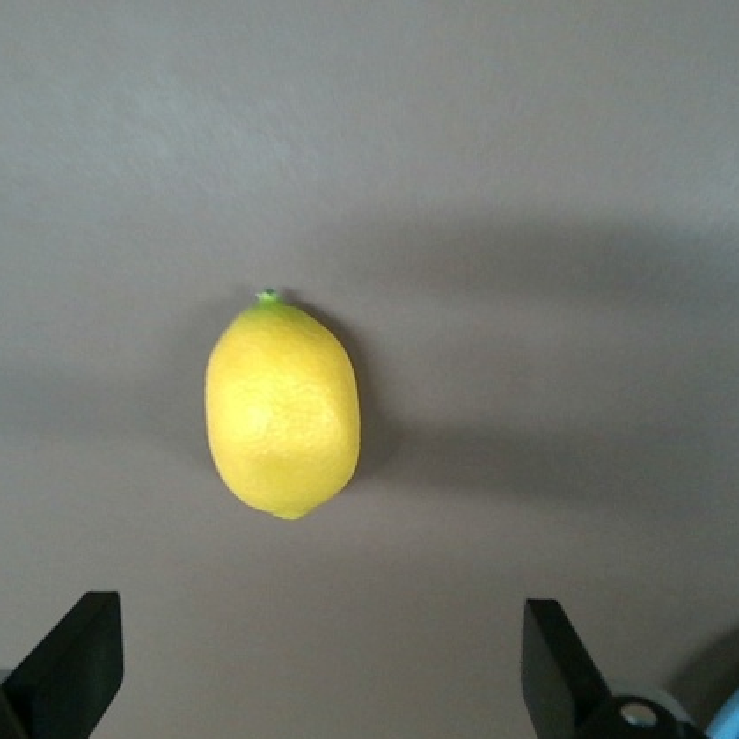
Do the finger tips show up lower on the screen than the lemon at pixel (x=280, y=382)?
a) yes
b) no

a

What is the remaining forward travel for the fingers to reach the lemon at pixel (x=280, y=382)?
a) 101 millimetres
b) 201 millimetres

a

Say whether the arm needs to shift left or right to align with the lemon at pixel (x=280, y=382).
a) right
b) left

b

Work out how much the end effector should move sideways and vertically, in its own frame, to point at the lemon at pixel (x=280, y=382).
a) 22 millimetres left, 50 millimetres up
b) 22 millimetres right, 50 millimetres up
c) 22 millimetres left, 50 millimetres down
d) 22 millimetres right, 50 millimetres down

a

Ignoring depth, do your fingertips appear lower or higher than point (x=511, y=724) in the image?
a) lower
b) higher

b

